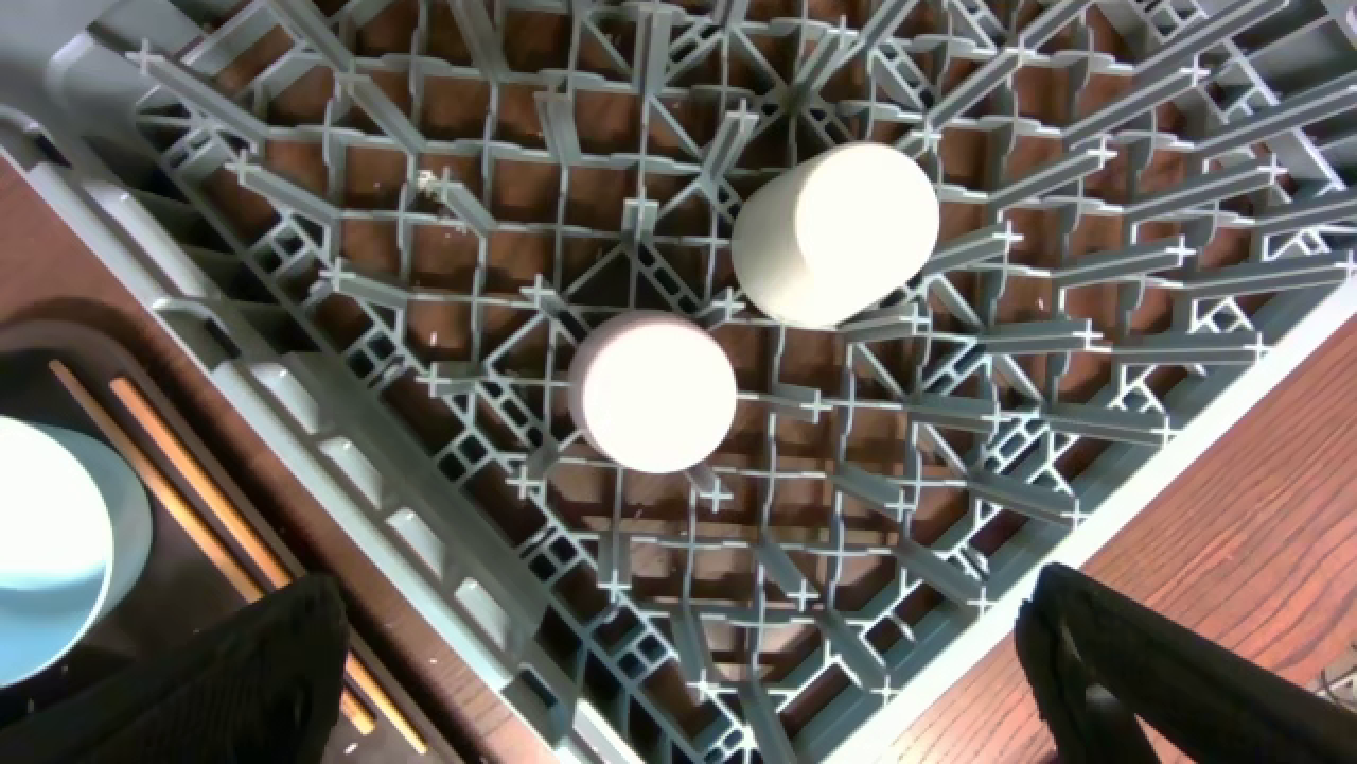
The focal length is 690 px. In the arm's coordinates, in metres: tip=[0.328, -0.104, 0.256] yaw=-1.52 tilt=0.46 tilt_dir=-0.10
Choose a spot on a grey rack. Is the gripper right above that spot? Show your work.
Grey rack: at (143, 145)
Where the gripper would land: (638, 462)
Gap right in the picture ≈ -0.236 m
Gap up in the picture ≈ 0.151 m
Picture right, in the arm's axes = (cos(yaw), sin(yaw)) = (cos(-1.52), sin(-1.52)) = (0.051, -0.999)
Picture up, in the arm's axes = (-sin(yaw), cos(yaw)) = (0.999, 0.051)
Move = gap right × picture right + gap up × picture up = -0.236 × (0.051, -0.999) + 0.151 × (0.999, 0.051) = (0.139, 0.243) m
New position = tip + move = (0.328, -0.104) + (0.139, 0.243) = (0.467, 0.139) m
Length of the move = √(0.139² + 0.243²) = 0.280 m
Lined up (within 0.02 m)? 0.280 ≥ 0.02, so no
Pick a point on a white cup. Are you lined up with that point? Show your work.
White cup: at (836, 226)
Where the gripper would land: (638, 462)
Gap right in the picture ≈ 0.072 m
Gap up in the picture ≈ 0.097 m
Picture right, in the arm's axes = (cos(yaw), sin(yaw)) = (cos(-1.52), sin(-1.52)) = (0.051, -0.999)
Picture up, in the arm's axes = (-sin(yaw), cos(yaw)) = (0.999, 0.051)
Move = gap right × picture right + gap up × picture up = 0.072 × (0.051, -0.999) + 0.097 × (0.999, 0.051) = (0.101, -0.067) m
New position = tip + move = (0.328, -0.104) + (0.101, -0.067) = (0.429, -0.171) m
Length of the move = √(0.101² + (-0.067)²) = 0.121 m
Lined up (within 0.02 m)? 0.121 ≥ 0.02, so no
